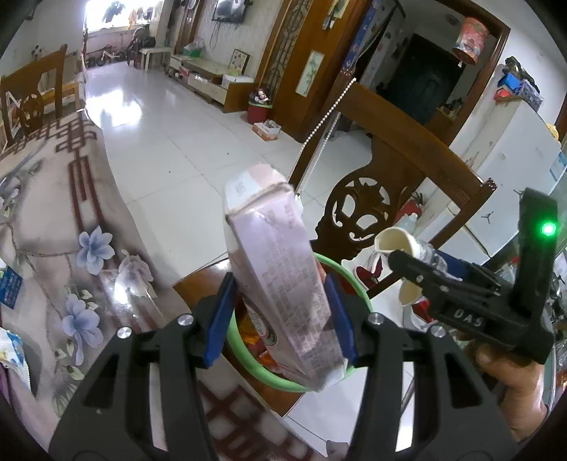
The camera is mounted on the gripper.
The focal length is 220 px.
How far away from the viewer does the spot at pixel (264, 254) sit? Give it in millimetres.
87 millimetres.
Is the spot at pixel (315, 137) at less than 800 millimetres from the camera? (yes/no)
Yes.
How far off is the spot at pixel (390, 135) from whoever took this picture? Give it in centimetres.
38.7 centimetres.
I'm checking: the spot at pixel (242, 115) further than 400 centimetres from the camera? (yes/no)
No.
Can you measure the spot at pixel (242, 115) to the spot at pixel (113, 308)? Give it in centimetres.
247.5 centimetres.
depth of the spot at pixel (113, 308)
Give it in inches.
6.2 inches.
